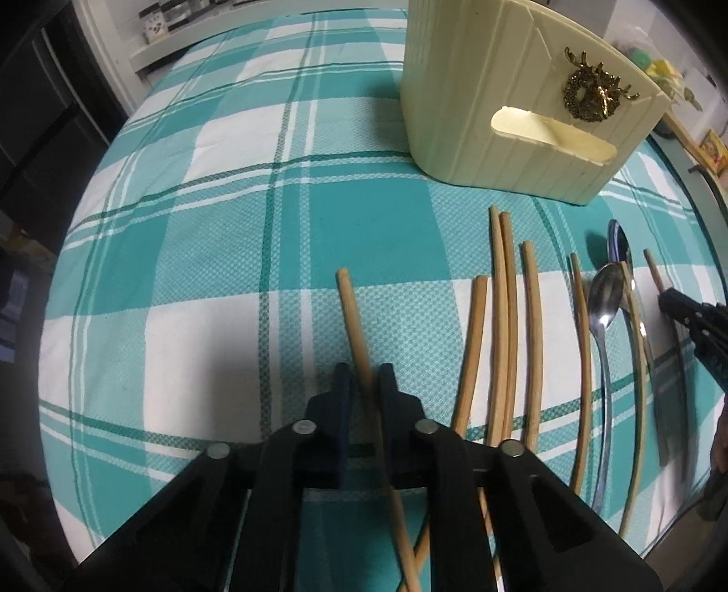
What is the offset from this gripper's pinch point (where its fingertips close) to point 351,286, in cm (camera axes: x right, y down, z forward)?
(-0.5, -4.2, 0.8)

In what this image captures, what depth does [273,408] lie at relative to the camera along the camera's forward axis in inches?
4.69

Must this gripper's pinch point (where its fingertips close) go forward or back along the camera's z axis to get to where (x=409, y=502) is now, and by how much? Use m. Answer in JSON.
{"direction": "back", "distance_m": 0.027}

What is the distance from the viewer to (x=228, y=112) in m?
0.197

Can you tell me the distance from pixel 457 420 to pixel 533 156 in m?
0.151

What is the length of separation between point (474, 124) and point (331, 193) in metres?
0.091

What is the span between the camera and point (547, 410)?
11.4 centimetres

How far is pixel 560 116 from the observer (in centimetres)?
9.3

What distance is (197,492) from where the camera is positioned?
54 mm

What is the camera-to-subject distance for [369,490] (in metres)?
0.106

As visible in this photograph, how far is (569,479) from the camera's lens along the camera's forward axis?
0.326 feet

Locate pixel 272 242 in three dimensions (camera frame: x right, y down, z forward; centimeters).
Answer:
(-4.9, -3.2, 14.7)

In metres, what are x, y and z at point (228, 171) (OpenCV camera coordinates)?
(-0.094, -0.092, 0.168)

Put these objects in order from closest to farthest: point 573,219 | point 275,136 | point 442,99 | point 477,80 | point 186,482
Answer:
point 186,482 → point 477,80 → point 442,99 → point 573,219 → point 275,136

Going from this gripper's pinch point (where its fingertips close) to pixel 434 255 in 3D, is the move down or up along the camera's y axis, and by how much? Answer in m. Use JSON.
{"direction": "up", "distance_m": 0.059}

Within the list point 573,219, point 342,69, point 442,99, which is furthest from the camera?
point 342,69

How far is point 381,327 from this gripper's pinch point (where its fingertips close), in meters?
0.025

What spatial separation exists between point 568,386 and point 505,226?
0.326 ft

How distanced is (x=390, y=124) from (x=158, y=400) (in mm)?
240

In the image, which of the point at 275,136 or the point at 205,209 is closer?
the point at 205,209

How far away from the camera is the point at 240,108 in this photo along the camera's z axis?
0.650ft

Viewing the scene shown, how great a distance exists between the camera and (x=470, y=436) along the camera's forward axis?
0.114m

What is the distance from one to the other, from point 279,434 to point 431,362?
7.7 cm

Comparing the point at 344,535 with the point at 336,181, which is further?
the point at 336,181

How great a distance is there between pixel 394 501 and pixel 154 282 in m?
0.181

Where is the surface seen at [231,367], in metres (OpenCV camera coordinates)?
(-0.064, 0.032, 0.125)

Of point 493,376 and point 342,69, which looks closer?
point 493,376
